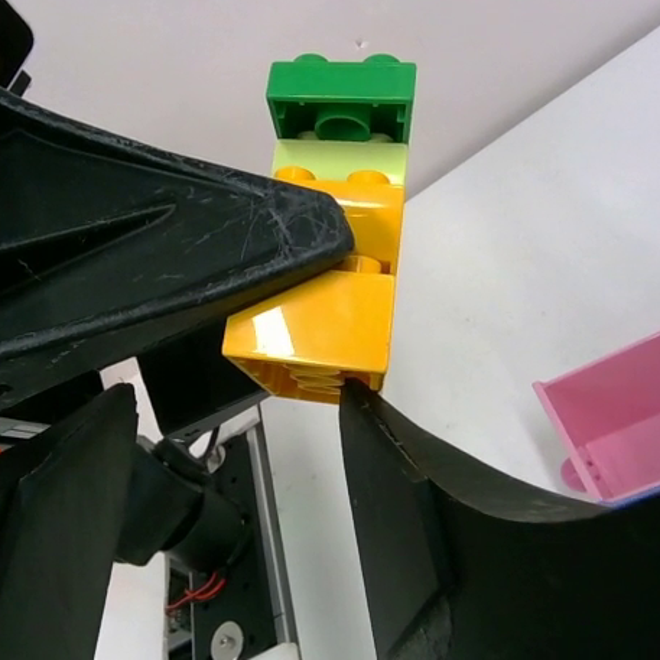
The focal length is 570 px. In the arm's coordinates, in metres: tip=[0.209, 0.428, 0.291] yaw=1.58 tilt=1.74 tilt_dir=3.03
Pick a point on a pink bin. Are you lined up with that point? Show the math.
Pink bin: at (636, 413)
Going straight down, the gripper lands at: (238, 391)
Error right in the picture ≈ 0.099 m
Error up in the picture ≈ 0.117 m, after correcting for the viewing angle (in raw pixels, the point is below the landing spot)
Picture right, in the arm's axes = (cos(yaw), sin(yaw)) = (cos(1.58), sin(1.58)) = (-0.009, 1.000)
Picture up, in the arm's axes = (-sin(yaw), cos(yaw)) = (-1.000, -0.009)
Move = error right · picture right + error up · picture up = 0.099 · (-0.009, 1.000) + 0.117 · (-1.000, -0.009) = (-0.118, 0.098) m
Goal = tip + move = (0.209, 0.428) + (-0.118, 0.098) = (0.091, 0.526) m
Length of the move = √((-0.118)² + 0.098²) = 0.153 m
Lined up (within 0.02 m)? 0.153 ≥ 0.02, so no
